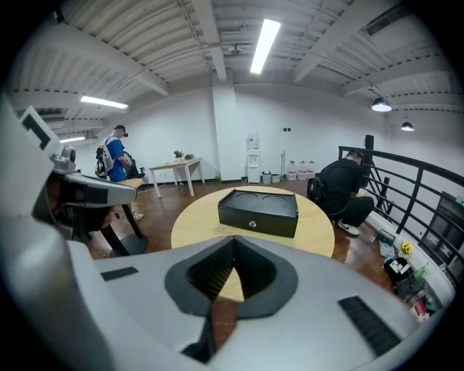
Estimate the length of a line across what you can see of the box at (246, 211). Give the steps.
True size: about 22.8 cm
Edge pixels: (218, 209), (297, 216)
Apparent size = sqrt((297 - 218)^2 + (216 - 209)^2) = 79 px
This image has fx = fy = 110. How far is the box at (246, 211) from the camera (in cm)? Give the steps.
Depth = focal length * true size / apparent size = 110 * 22.8 / 79 = 31.7 cm
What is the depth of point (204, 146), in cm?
284.3
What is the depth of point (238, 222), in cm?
32.5
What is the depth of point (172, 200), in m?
2.194
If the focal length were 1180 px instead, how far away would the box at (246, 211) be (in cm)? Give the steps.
Depth = focal length * true size / apparent size = 1180 * 22.8 / 79 = 340.6 cm
